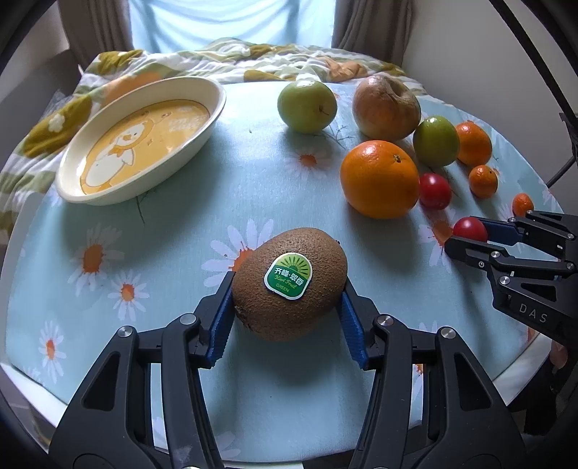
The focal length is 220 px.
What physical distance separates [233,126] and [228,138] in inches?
0.81

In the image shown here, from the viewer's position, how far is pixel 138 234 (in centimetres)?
14.0

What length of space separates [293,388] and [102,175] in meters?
0.241

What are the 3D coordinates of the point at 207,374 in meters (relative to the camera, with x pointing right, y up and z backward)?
(-0.044, -0.085, -0.096)

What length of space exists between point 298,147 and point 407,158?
97 mm

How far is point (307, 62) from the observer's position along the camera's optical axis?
64.4cm

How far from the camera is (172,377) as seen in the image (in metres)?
0.046

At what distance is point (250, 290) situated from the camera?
9.2 cm

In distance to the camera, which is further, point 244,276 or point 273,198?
point 273,198

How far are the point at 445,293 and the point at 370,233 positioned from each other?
0.245ft

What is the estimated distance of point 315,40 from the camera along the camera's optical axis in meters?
1.113

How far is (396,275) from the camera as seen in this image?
133 millimetres

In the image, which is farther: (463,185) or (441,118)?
(463,185)

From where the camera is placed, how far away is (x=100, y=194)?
114 mm

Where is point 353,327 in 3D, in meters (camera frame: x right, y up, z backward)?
(0.026, -0.043, -0.079)

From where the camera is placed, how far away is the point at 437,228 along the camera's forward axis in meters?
0.154

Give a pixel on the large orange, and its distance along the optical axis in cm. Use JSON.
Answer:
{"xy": [379, 179], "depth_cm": 12.4}

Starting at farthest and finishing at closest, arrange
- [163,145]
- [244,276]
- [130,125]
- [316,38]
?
[316,38] → [130,125] → [163,145] → [244,276]
